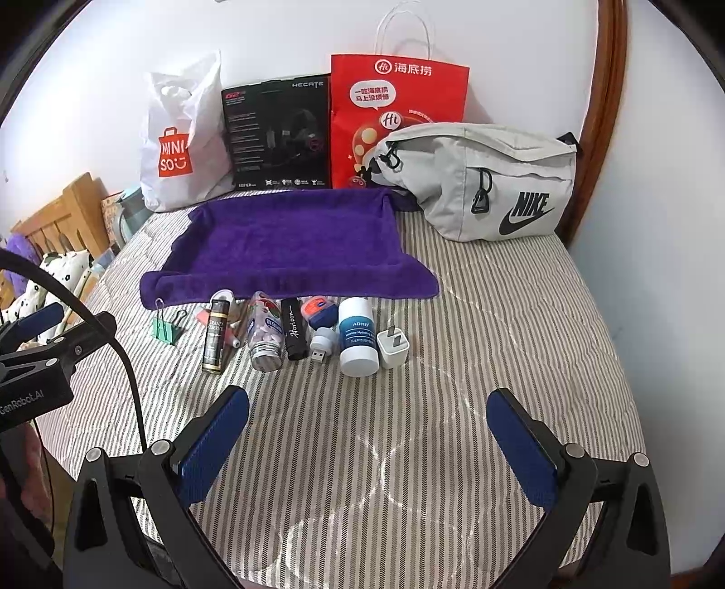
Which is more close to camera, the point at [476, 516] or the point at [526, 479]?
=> the point at [526, 479]
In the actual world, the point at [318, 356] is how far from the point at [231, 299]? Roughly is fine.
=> 12 cm
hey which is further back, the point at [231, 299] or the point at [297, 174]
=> the point at [297, 174]
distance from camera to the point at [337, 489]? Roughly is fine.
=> 19 cm
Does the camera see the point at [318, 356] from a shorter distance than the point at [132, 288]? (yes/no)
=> yes
